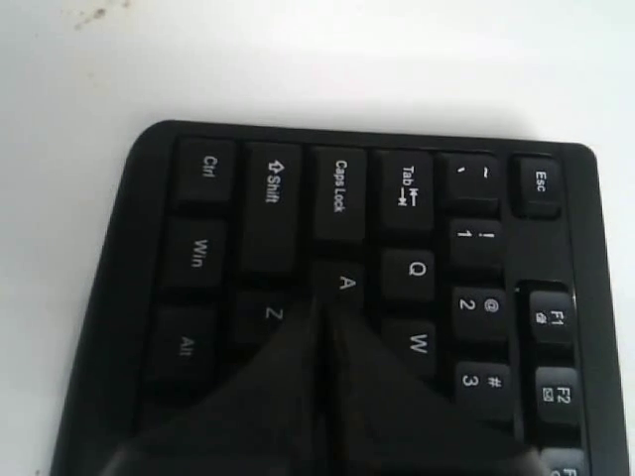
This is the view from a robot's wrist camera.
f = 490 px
How far is the spot at pixel (287,231) from where the picture was taken?
A: 24.4 centimetres
B: 13.3 centimetres
=> B
the depth at the spot at pixel (307,343)?
A: 5.0 centimetres
B: 9.0 centimetres
=> B
Calculate the distance from the spot at pixel (367,315) to the spot at pixel (287,231).
A: 3.1 centimetres
B: 1.6 centimetres
C: 6.0 centimetres
=> A
Can you tell me which is farther away, the spot at pixel (245,266) or the spot at pixel (618,178)?
A: the spot at pixel (618,178)
B: the spot at pixel (245,266)
=> A
